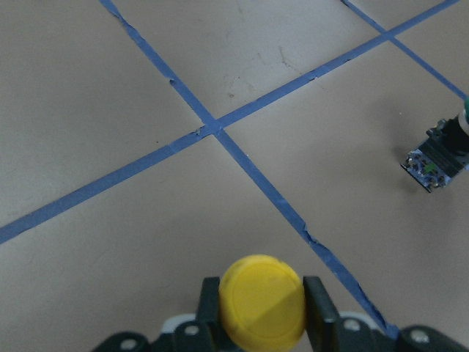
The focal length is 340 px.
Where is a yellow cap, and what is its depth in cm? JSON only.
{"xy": [262, 312], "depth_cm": 12.9}
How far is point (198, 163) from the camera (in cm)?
25.5
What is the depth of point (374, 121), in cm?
30.3
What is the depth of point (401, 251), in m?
0.243
